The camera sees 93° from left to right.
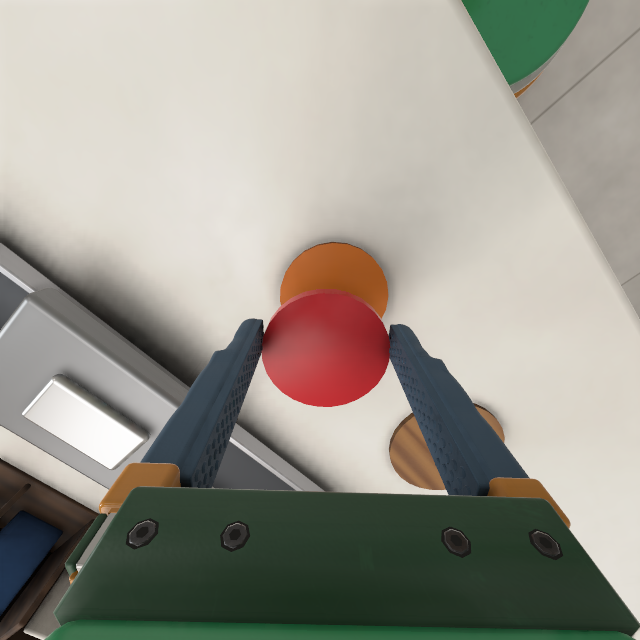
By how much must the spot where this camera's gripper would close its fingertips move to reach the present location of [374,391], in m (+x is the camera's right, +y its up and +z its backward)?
(0.041, -0.050, -0.080)

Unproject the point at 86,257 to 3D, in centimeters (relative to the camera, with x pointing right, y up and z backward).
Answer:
(-15.9, 4.3, -20.6)

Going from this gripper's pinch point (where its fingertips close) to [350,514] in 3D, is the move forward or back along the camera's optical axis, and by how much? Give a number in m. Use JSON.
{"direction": "back", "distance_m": 0.114}

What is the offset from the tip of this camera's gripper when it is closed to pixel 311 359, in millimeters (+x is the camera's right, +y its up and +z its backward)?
(-8, -13, 7)

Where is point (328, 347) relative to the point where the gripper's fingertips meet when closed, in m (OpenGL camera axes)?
(0.001, -0.006, 0.009)

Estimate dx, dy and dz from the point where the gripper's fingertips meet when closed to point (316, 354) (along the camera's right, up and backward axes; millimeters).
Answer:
(-5, -10, 8)

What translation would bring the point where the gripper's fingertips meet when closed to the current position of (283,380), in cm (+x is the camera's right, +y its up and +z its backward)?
(-2.4, -2.5, 0.0)

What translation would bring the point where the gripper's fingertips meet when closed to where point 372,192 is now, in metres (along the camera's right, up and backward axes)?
(0.030, 0.089, -0.022)

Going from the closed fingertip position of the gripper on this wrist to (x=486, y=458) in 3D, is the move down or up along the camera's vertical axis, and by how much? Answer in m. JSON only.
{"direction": "down", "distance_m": 0.028}

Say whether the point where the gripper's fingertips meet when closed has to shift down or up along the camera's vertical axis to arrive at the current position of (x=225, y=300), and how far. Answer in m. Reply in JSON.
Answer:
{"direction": "up", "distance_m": 0.023}

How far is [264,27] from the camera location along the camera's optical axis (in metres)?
0.160

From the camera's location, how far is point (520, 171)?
186 mm

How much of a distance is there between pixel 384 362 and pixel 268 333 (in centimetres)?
6.5

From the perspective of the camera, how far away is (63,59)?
0.165 metres

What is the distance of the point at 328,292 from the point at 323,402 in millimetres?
66

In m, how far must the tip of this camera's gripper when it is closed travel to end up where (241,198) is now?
0.104

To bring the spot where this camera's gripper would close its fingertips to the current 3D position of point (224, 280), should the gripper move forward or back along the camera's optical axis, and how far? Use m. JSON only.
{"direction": "forward", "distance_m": 0.044}

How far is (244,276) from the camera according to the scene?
0.211 meters

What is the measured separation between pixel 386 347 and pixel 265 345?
6.5cm

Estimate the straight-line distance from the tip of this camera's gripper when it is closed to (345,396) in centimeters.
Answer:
3.7
